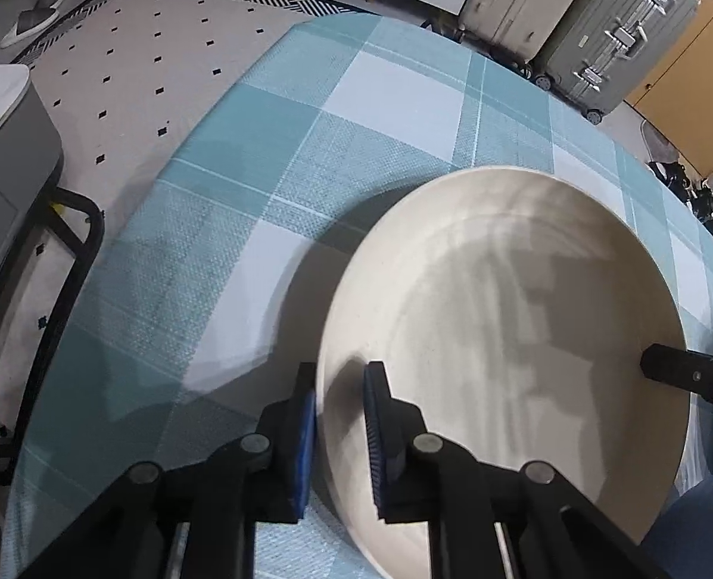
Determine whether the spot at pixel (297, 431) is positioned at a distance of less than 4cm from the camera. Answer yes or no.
No.

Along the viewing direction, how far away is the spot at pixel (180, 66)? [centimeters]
About 72.8cm from the camera.

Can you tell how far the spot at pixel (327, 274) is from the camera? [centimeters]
Maybe 14.9cm.

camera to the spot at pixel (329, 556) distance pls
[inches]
Its depth is about 4.4in.

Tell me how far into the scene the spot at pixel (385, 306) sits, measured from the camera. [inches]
The spot at pixel (385, 306) sits about 5.6in away.

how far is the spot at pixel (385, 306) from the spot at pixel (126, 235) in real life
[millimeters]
They're about 114mm apart.

